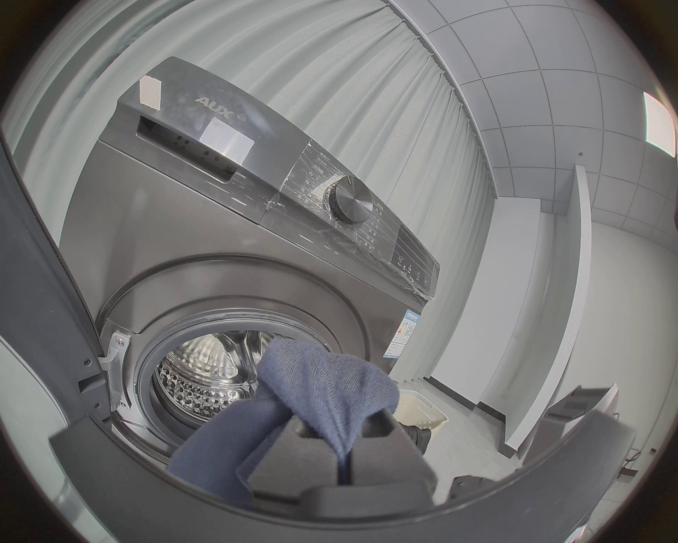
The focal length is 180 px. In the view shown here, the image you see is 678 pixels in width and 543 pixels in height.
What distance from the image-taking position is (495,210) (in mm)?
2106

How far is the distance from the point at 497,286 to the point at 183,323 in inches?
106.34

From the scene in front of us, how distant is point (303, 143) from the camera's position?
0.181m

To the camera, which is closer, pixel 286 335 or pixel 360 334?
pixel 286 335

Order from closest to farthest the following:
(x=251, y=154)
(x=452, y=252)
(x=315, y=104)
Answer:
1. (x=251, y=154)
2. (x=315, y=104)
3. (x=452, y=252)

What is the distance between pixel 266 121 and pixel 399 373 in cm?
192.8

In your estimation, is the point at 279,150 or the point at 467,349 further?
the point at 467,349

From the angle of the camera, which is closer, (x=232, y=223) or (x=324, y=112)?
(x=232, y=223)

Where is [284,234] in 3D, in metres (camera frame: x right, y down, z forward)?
(-0.059, -0.040, 0.192)

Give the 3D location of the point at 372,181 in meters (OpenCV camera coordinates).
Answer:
(0.179, -0.477, 0.915)

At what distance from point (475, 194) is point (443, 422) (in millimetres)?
2168

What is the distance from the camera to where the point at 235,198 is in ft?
0.515

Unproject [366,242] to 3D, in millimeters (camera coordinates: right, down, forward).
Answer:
(36, -38, 245)

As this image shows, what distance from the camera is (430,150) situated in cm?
111.7

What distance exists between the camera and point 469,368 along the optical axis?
1.718 metres

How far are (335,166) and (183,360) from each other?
1.884ft

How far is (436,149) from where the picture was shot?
115.4 centimetres

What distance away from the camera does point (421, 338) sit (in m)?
1.563

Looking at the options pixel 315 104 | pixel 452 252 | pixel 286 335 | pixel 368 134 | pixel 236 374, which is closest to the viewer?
pixel 286 335

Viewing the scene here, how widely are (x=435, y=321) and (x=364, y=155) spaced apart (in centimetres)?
157.3

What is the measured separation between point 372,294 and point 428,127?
1487 mm

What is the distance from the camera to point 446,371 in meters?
1.887

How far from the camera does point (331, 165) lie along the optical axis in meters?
0.205
